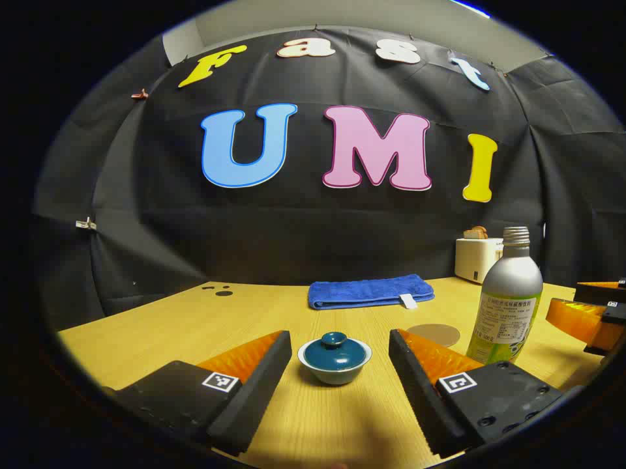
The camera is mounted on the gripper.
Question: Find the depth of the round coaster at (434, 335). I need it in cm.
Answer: Around 25.3 cm.

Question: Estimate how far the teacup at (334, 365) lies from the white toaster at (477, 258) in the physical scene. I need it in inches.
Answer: Around 23.4 in.

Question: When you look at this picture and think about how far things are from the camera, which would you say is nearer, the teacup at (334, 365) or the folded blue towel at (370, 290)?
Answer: The teacup.

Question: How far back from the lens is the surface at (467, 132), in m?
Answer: Around 0.528 m.

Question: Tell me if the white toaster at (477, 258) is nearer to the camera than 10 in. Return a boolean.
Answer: False

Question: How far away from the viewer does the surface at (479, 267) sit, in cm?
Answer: Around 48.4 cm.

